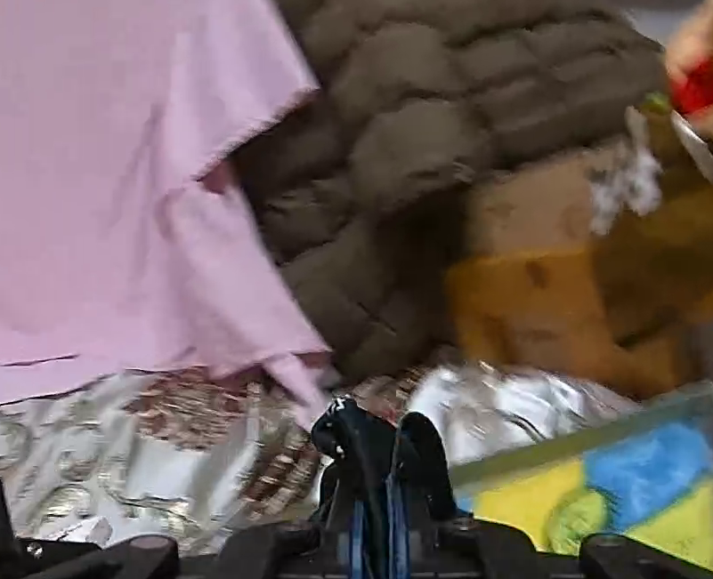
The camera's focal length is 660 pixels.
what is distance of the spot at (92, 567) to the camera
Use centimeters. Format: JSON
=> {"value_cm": 7.8}
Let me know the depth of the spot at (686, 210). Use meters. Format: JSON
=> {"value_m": 0.354}
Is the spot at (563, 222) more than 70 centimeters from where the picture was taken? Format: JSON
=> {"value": false}
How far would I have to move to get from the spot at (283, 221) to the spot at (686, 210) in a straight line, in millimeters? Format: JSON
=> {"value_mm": 533}
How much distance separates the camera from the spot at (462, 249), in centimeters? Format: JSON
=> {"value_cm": 68.6}
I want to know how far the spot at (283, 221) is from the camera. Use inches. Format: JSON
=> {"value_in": 31.7}
